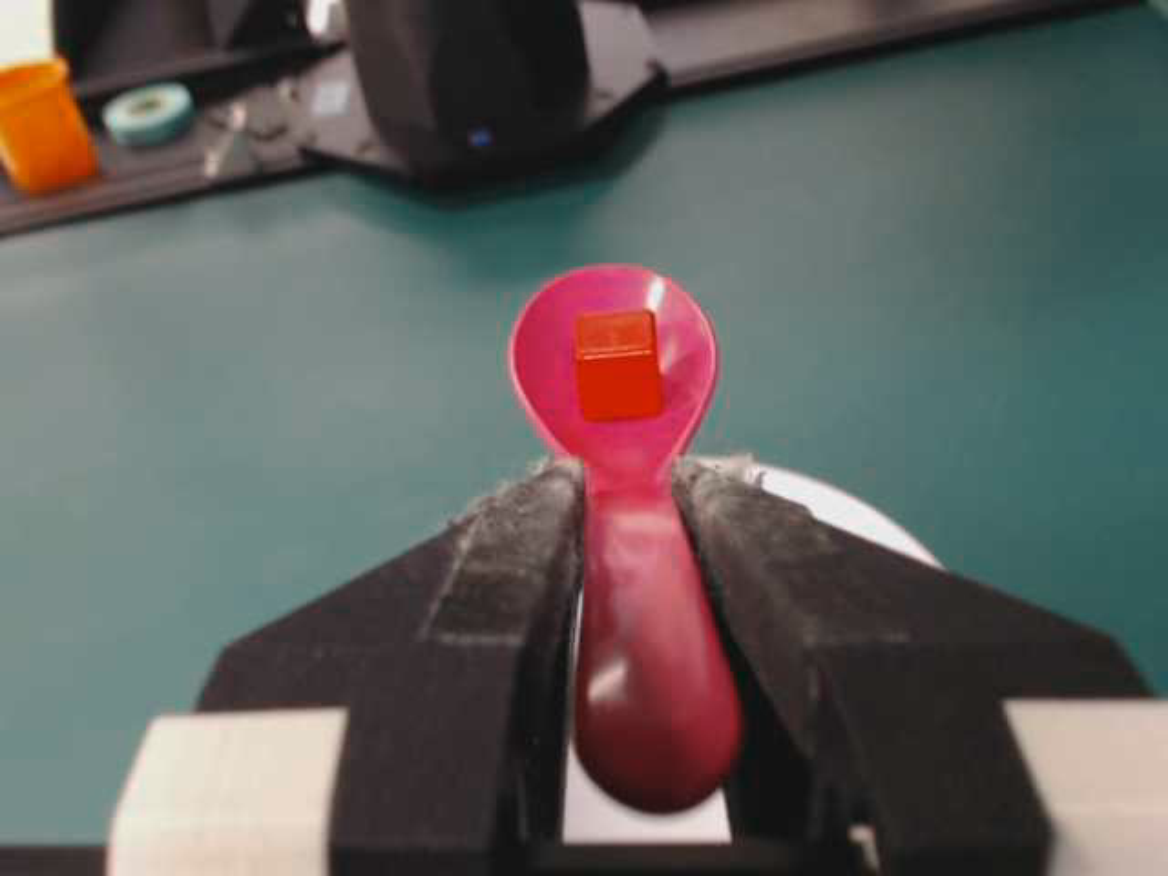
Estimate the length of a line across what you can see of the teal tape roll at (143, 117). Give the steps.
Physical span ~ 5.2 cm
Edge pixels: (104, 124), (191, 107)
Span in the image = sqrt((191 - 104)**2 + (124 - 107)**2) = 89 px
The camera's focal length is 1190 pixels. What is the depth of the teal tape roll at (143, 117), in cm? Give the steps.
Depth = focal length * physical span / span in the image = 1190 * 5.2 / 89 = 69.5 cm
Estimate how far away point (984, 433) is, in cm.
41.9
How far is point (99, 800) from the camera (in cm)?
35.7
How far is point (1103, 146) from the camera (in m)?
0.549
